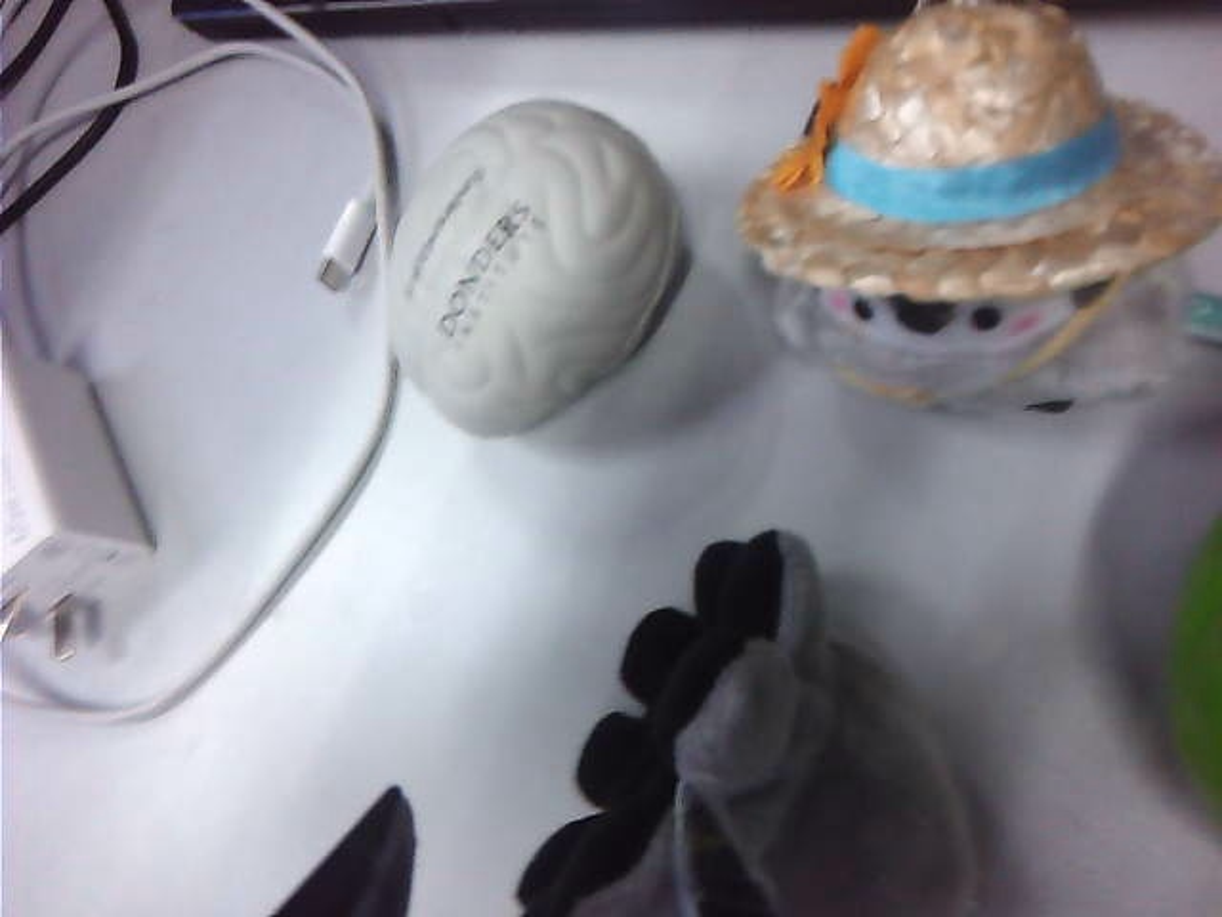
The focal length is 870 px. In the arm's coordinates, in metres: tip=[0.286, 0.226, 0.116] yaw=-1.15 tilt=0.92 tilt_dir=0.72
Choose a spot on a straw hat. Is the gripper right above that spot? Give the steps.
Straw hat: pixel (978, 172)
Spot straight below the gripper: (592, 788)
Offset right in the image ~ 0.053 m
Offset up in the image ~ 0.084 m
Image right, in the arm's axes = (cos(yaw), sin(yaw)) = (cos(-1.15), sin(-1.15)) = (0.408, -0.913)
Image up, in the arm's axes = (-sin(yaw), cos(yaw)) = (0.913, 0.408)
Move = offset right * image right + offset up * image up = 0.053 * (0.408, -0.913) + 0.084 * (0.913, 0.408) = (0.098, -0.014) m
New position = tip + move = (0.286, 0.226) + (0.098, -0.014) = (0.384, 0.212) m
Length of the move = sqrt(0.098**2 + (-0.014)**2) = 0.099 m
Lined up (within 0.02 m)? 0.099 >= 0.02, so no
